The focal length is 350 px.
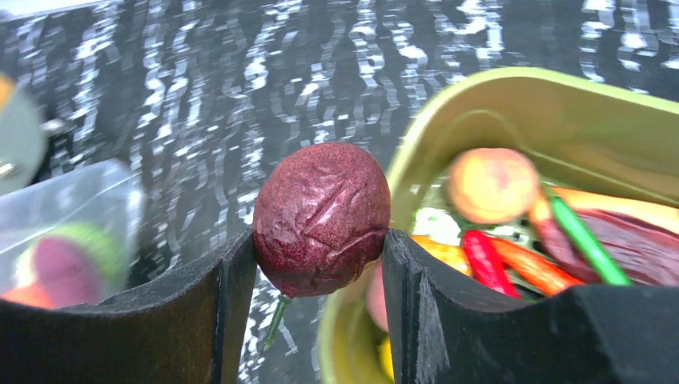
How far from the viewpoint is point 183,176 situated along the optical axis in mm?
483

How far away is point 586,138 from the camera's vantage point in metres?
0.27

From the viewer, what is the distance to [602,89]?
8.88 inches

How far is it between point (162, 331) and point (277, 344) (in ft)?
1.23

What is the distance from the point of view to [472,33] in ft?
1.42

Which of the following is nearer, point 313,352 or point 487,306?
point 487,306

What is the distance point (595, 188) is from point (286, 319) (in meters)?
0.35

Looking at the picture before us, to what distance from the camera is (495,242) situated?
0.34 m

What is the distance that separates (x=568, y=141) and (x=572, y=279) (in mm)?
126

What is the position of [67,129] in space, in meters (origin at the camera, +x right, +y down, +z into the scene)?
(-0.438, -0.107, 0.552)

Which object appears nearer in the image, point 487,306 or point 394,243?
point 487,306

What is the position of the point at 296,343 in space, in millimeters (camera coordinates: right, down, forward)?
(-50, 171, 400)

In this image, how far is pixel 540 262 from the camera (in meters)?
0.32

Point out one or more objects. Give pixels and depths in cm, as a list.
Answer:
- dark red fruit (324, 212): 12.1 cm

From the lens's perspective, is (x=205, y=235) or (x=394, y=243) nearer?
(x=394, y=243)

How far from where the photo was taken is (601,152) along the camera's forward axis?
27.9 centimetres

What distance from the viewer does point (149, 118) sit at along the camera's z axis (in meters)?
0.52

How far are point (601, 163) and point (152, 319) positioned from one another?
34.9cm
